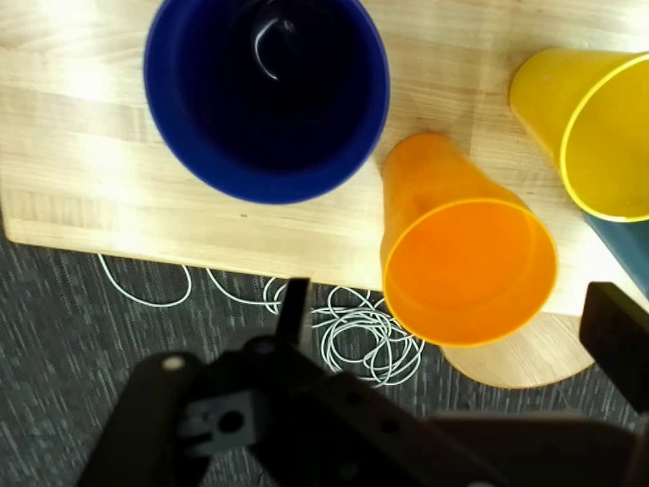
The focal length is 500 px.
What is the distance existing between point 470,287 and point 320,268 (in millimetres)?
160

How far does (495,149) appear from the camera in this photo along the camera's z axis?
1.207 ft

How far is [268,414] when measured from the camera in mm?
113

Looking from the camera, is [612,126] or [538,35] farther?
[538,35]

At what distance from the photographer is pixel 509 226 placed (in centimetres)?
26.9

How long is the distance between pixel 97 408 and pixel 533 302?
6.469 feet

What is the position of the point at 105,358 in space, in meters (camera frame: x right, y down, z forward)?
(-0.757, 0.400, 1.776)

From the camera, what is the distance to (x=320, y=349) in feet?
5.65

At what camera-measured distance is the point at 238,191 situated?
0.662ft

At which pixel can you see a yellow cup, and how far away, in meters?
(641, 134), 0.283 meters

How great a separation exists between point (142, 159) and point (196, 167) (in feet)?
0.67

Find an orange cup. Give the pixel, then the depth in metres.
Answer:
(468, 256), 0.299 metres

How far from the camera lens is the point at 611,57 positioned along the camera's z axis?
23.7cm

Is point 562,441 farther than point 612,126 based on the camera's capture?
No

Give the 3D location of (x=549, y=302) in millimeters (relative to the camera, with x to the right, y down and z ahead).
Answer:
(202, 53, 433)

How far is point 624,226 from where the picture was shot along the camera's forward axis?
1.050ft

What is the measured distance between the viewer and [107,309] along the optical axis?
65.95 inches

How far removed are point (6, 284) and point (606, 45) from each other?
1799mm

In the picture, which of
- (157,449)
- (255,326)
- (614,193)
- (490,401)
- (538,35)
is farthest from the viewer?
(490,401)
